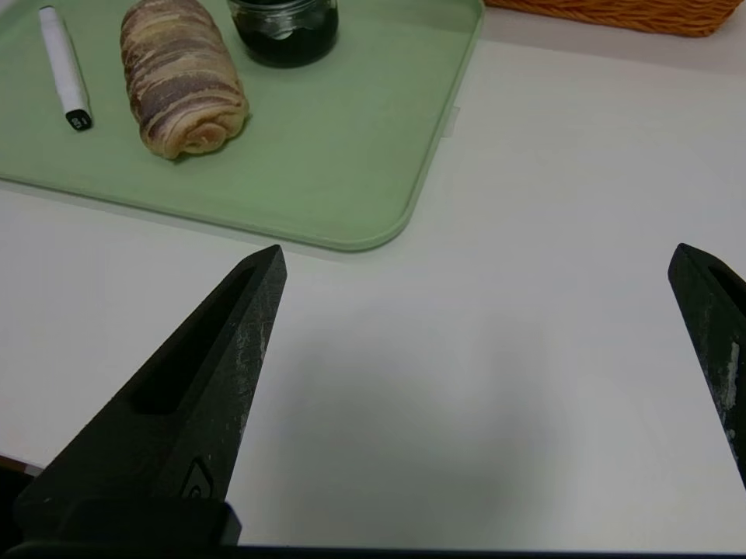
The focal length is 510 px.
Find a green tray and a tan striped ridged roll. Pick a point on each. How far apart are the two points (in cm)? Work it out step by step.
Green tray: pixel (312, 181), depth: about 31.1 cm
Tan striped ridged roll: pixel (184, 84), depth: about 29.8 cm
Difference across the image: about 9.2 cm
Depth difference = 31.1 - 29.8 = 1.3 cm
Distance = sqrt(difference across the image^2 + depth difference^2) = sqrt(9.2^2 + 1.3^2) = 9.3 cm
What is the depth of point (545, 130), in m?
0.333
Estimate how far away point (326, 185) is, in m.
0.309
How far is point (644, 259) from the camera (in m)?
0.278
